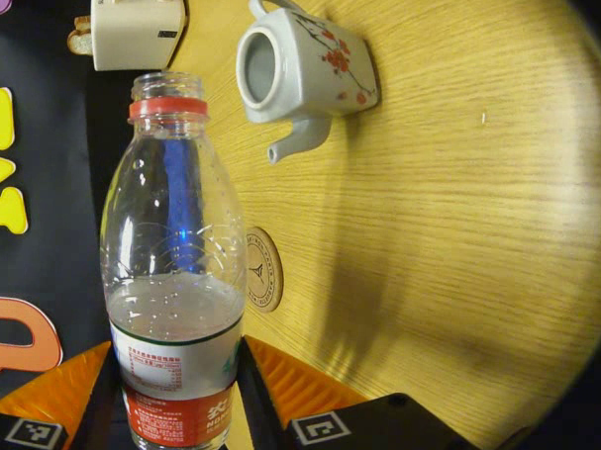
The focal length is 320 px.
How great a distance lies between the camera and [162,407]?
0.105m

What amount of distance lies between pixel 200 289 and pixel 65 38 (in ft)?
2.170

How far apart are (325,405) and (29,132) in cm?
61.5

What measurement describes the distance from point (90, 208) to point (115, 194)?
485mm

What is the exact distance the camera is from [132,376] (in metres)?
0.101

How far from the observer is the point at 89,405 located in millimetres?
72

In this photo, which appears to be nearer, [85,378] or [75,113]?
[85,378]

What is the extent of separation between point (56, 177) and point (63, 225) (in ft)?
0.346

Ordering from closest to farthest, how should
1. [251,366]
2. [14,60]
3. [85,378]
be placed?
[85,378] < [251,366] < [14,60]

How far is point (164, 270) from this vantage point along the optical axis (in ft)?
0.320

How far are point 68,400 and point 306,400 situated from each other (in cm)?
8.3

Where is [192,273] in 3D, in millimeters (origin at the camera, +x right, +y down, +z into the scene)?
(-36, 19, 102)

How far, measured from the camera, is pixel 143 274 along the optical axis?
0.095m

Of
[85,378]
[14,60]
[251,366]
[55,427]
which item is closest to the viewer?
[55,427]

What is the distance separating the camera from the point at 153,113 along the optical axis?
0.096 meters

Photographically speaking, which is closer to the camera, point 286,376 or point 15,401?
point 15,401

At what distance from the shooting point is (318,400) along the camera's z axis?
9.8 cm

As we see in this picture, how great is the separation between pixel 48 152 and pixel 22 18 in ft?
1.255

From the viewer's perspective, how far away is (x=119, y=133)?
476mm

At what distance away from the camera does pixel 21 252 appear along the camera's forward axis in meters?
0.417

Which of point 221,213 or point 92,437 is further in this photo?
point 221,213

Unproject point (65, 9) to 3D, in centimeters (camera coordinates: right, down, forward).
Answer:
(-42.7, -53.1, 37.5)

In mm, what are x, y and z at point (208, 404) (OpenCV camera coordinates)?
(-32, 89, 114)
